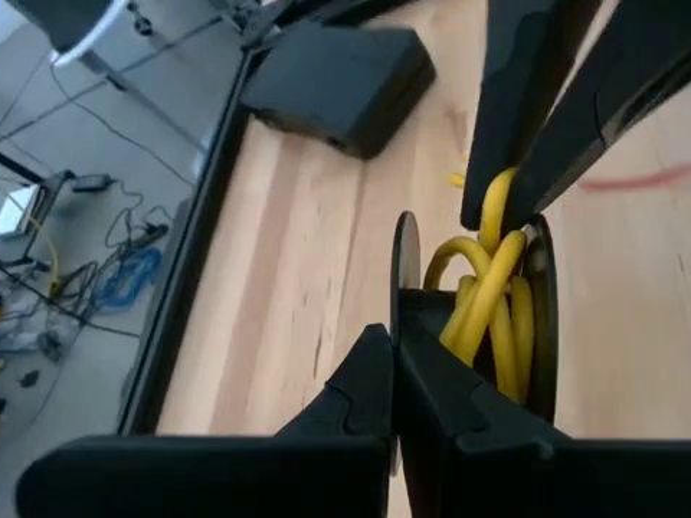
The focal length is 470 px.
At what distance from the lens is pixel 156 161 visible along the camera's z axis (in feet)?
7.350

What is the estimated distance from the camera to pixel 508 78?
10.3cm

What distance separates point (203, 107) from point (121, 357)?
1242 millimetres

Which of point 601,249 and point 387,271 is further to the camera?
point 387,271

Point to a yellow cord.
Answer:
(490, 289)

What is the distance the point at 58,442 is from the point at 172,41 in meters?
2.405

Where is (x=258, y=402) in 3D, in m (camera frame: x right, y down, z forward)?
(-0.054, 0.089, 0.288)

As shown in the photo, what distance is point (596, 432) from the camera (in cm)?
18.9

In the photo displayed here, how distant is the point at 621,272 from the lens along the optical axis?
0.212 metres

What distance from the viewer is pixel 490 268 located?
0.105 meters

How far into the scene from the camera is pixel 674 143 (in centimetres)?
22.7

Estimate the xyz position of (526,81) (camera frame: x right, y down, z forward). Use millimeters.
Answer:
(39, -39, 101)

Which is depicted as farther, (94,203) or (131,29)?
(131,29)

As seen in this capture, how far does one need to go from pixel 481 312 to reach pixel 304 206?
26.2 cm

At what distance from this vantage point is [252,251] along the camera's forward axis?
35.9cm

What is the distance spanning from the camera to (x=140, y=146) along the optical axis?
2.430m

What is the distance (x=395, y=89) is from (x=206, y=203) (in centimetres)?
18.6

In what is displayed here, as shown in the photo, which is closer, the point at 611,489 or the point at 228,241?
the point at 611,489
